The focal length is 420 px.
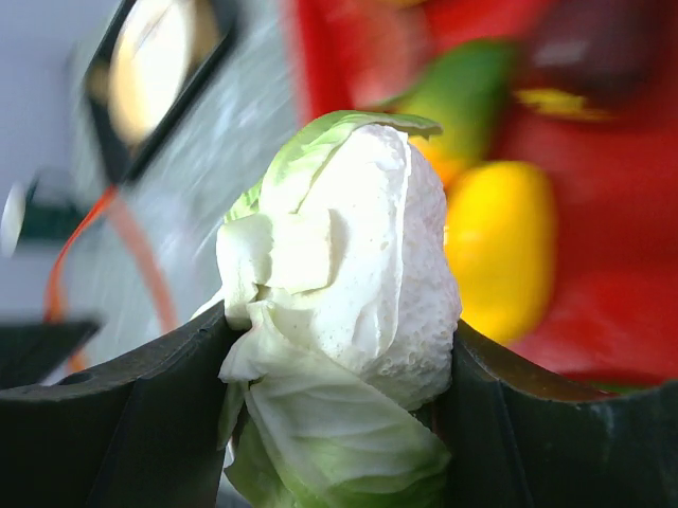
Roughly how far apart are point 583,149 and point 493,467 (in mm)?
245

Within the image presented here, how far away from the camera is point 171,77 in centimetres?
54.0

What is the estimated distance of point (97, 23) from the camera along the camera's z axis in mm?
714

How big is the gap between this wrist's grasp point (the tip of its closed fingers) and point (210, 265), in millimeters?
378

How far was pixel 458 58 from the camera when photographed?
0.849ft

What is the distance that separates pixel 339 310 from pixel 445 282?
3.0cm

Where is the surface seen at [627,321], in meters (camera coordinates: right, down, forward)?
(0.164, 0.041, 0.241)

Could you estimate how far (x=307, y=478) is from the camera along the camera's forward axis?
9.0 centimetres

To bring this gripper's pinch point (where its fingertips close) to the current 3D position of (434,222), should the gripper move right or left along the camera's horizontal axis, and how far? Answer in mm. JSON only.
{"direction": "right", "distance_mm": 29}

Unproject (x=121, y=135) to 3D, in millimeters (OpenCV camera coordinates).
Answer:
(-347, -178, 634)

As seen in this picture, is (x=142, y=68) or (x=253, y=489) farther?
(x=142, y=68)

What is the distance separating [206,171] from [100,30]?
43.0cm

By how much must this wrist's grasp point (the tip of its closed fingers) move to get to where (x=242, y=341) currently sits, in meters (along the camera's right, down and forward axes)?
(-0.020, 0.003, -0.048)

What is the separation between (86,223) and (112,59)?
272 mm

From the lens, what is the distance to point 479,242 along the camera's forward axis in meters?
0.241

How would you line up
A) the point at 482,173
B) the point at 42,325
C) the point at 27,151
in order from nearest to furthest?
the point at 482,173
the point at 42,325
the point at 27,151

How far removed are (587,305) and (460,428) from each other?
201 millimetres

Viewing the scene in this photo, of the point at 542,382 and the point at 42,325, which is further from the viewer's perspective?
the point at 42,325

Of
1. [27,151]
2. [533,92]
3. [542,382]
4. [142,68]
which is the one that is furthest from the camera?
[27,151]

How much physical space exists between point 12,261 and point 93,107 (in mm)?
302

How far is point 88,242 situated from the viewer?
70.5cm

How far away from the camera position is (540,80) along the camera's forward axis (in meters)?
0.217

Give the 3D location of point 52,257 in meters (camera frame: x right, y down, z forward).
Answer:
(-0.539, 0.011, 0.753)

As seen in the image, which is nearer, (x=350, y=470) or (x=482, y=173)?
(x=350, y=470)

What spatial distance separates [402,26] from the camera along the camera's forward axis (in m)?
0.317

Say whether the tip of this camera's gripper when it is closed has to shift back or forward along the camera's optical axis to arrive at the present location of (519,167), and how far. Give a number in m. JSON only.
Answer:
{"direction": "forward", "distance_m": 0.098}

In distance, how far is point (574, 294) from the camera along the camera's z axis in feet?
0.847
